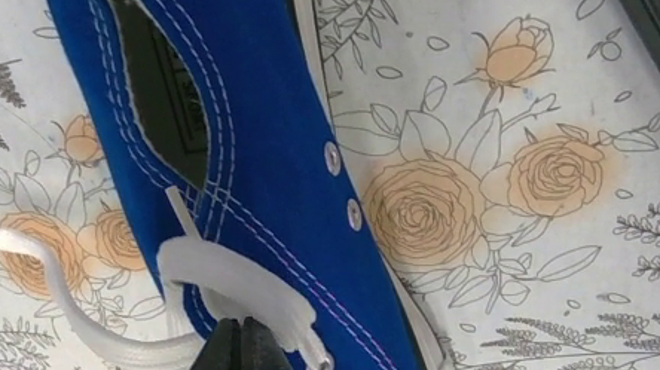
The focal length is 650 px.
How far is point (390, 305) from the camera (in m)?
0.184
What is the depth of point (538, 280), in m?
0.210
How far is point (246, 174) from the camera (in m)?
0.152
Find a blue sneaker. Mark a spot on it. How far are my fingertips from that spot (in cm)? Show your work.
Where the fingertips would meet: at (243, 334), depth: about 14.9 cm
Blue sneaker: at (182, 6), depth: about 13.0 cm
Ahead = object depth - fingertip depth = 13.0 - 14.9 = -1.9 cm
Right of the fingertips: about -1.2 cm
Down from the fingertips: about -6.9 cm
Distance = sqrt(ahead^2 + right^2 + down^2) = sqrt((-1.9)^2 + (-1.2)^2 + (-6.9)^2) = 7.3 cm
